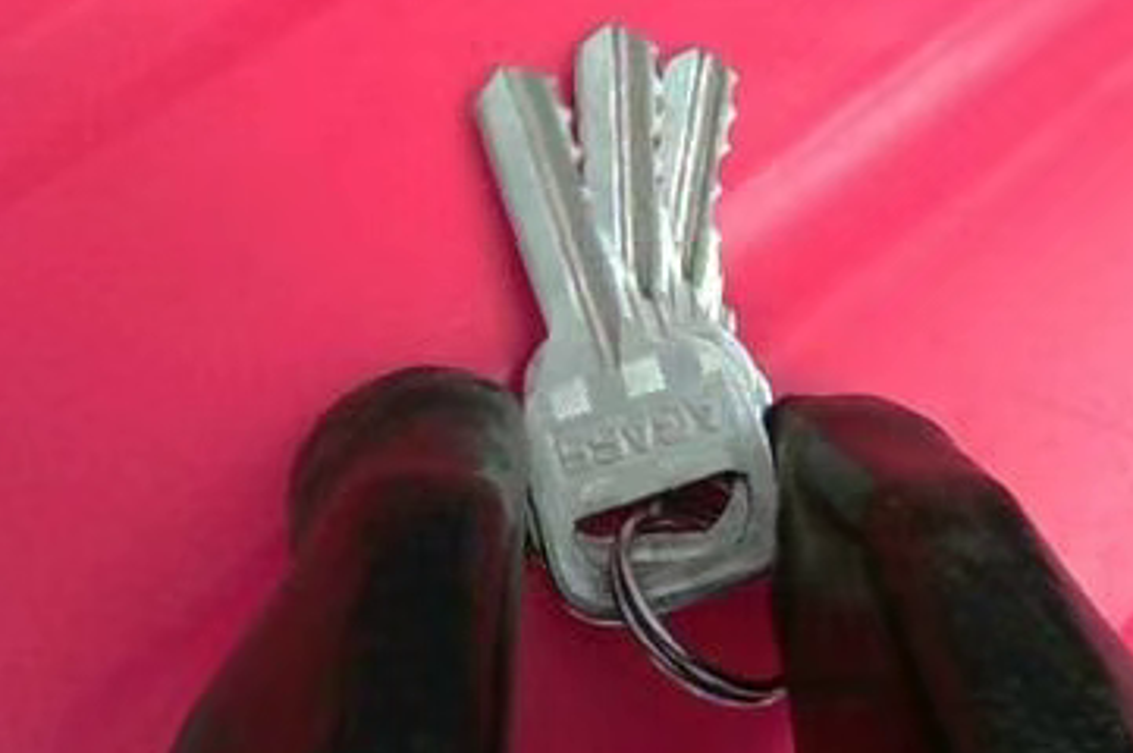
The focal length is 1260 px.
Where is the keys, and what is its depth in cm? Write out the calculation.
Location: (632, 312)
Endpoints: (596, 33), (676, 608)
Size in pixels = √((676 - 596)² + (608 - 33)²) = 581 px
True size ≈ 4.9 cm
Depth = focal length · true size / size in pixels = 1260 · 4.9 / 581 = 10.6 cm
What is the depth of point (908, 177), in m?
0.117
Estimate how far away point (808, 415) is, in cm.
9.3
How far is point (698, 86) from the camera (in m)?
0.109
